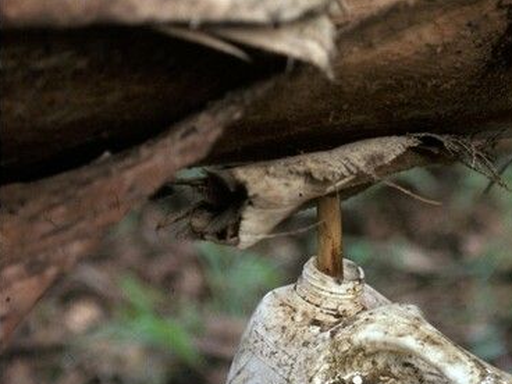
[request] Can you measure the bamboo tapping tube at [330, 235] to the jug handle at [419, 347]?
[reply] 9.9cm
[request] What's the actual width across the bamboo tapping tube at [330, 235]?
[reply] 1.4cm
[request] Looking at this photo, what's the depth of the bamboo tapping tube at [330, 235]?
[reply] 121.8cm
